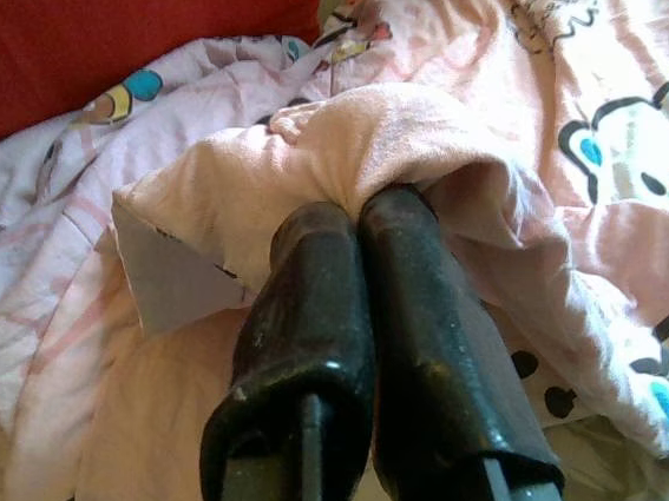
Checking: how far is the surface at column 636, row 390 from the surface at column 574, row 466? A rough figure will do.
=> 6 cm
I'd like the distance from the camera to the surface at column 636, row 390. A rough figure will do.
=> 25 cm
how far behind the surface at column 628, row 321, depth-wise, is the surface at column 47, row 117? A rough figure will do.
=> 15 cm
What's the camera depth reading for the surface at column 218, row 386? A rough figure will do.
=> 30 cm
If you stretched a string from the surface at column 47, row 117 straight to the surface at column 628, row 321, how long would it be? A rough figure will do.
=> 52 cm
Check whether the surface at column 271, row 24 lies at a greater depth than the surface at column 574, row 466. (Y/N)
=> Y
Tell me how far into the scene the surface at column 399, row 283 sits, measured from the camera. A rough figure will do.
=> 6 cm
